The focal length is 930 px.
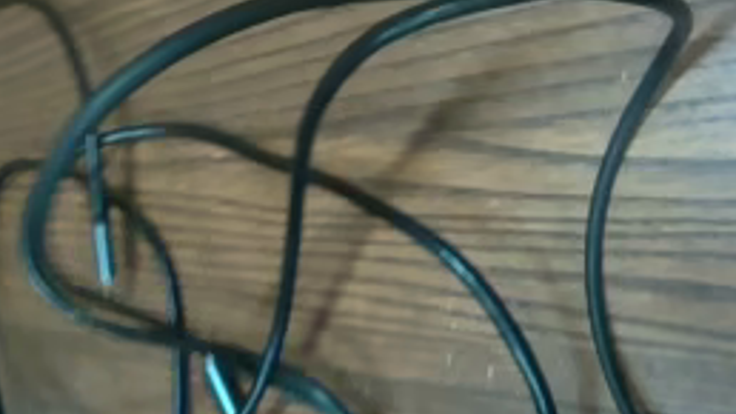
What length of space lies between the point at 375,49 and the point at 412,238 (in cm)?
5.7

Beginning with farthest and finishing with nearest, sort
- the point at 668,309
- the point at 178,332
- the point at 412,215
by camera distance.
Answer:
1. the point at 178,332
2. the point at 412,215
3. the point at 668,309

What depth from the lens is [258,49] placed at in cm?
30.2

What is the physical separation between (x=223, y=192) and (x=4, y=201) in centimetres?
12.0

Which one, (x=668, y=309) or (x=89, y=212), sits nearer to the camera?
(x=668, y=309)

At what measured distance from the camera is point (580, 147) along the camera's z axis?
25.1cm

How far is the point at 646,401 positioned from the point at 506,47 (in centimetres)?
10.0

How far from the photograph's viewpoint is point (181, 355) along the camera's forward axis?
325 mm

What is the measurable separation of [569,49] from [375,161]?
65 mm

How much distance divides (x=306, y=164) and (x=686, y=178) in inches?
4.37

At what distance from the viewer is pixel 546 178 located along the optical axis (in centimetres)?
25.6

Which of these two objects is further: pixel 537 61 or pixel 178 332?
pixel 178 332

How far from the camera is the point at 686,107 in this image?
0.238 meters

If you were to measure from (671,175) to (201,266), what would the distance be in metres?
0.158

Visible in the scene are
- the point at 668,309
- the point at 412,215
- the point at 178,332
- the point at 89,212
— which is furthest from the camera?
the point at 89,212

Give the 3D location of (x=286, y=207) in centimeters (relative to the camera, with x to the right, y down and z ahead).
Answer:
(-2.7, 0.0, 30.0)

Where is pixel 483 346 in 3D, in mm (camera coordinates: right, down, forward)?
(32, 40, 268)

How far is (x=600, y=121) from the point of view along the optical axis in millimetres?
248

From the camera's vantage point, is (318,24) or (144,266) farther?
(144,266)

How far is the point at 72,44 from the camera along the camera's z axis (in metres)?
0.347

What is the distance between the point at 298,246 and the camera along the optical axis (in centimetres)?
29.4

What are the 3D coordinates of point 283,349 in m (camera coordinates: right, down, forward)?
(-0.028, 0.047, 0.304)

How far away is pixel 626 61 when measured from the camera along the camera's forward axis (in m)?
0.244
